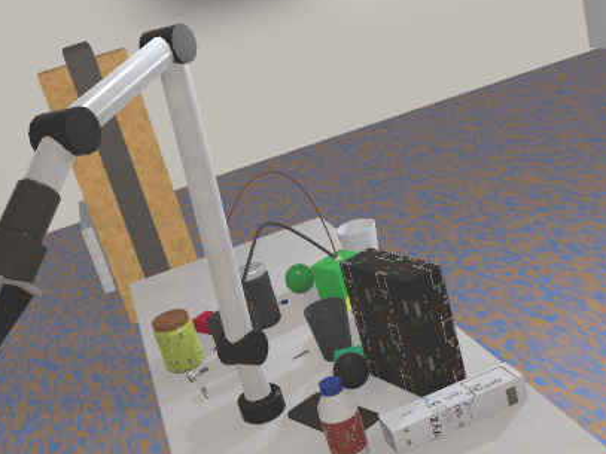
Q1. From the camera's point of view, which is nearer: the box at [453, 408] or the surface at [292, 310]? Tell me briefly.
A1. The box at [453, 408] sits closer.

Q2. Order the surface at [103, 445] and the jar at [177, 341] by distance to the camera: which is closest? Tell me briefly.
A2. Should be the jar at [177, 341].

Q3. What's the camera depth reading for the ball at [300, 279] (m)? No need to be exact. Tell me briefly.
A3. The camera is 1.7 metres from the ball at [300, 279].

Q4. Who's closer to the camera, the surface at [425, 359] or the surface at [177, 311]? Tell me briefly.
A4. The surface at [425, 359] is closest.

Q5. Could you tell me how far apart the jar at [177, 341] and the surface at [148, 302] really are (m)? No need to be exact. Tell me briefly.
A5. It's about 0.4 metres.

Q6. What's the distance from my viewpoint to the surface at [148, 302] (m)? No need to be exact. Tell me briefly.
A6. That's 1.9 metres.

